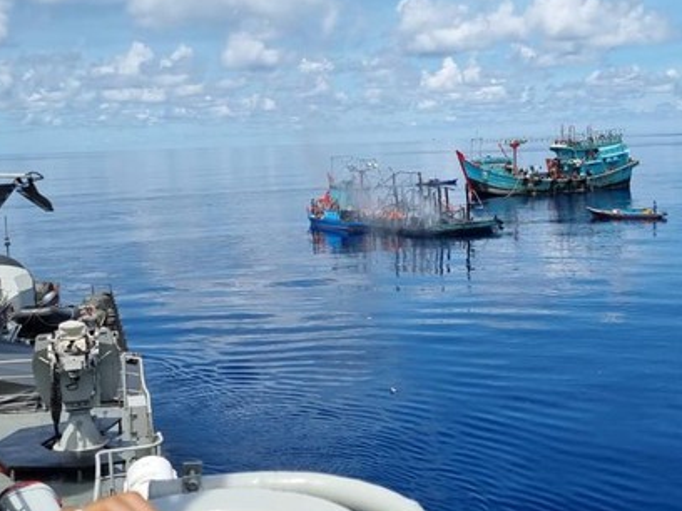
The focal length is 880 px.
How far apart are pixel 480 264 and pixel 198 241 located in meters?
28.4

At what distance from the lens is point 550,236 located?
240ft

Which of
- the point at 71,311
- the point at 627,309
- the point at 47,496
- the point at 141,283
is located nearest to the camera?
the point at 47,496

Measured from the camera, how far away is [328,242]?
249 feet

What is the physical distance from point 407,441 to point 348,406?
13.0 feet

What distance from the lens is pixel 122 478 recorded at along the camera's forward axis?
48.0ft

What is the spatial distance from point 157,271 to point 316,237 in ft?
66.1

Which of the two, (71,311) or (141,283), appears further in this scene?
(141,283)

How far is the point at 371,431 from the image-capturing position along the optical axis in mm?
25843

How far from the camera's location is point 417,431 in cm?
2560

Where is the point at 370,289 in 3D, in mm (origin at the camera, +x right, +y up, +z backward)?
(1740, -2030, -52420)

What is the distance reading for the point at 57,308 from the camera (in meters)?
36.5

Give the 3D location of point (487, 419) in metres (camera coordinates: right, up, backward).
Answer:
(4.44, -5.00, -26.82)

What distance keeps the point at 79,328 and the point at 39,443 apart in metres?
2.74

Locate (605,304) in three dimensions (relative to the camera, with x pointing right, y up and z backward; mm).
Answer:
(13331, -2477, -44368)

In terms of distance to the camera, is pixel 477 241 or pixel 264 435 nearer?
pixel 264 435

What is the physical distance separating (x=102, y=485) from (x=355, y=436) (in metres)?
11.7

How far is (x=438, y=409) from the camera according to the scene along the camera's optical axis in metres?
27.7

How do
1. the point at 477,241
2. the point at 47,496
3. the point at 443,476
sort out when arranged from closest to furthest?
1. the point at 47,496
2. the point at 443,476
3. the point at 477,241

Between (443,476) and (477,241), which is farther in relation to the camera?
(477,241)

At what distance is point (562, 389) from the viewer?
29728mm

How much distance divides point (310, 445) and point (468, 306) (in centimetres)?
2280

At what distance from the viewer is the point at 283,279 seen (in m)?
56.5
